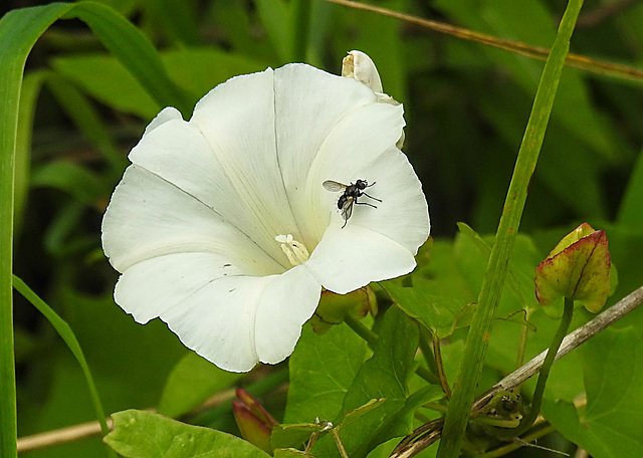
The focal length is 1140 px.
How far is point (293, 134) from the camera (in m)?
0.192
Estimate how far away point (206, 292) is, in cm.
17.7
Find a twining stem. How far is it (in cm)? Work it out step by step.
Location: (543, 375)
Edges: (516, 436), (573, 299)
Apparent size = sqrt((573 - 516)^2 + (436 - 299)^2) = 148 px
Physical size ≈ 2.3 cm
Depth = focal length * physical size / apparent size = 1140 * 2.3 / 148 = 17.7 cm
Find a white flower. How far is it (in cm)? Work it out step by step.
Location: (259, 212)
Edges: (118, 302), (401, 122)
Apparent size = sqrt((401 - 118)^2 + (302 - 122)^2) = 335 px
Physical size ≈ 5.6 cm
Depth = focal length * physical size / apparent size = 1140 * 5.6 / 335 = 19.1 cm
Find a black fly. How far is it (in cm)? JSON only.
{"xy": [350, 196], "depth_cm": 17.8}
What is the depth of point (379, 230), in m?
0.174
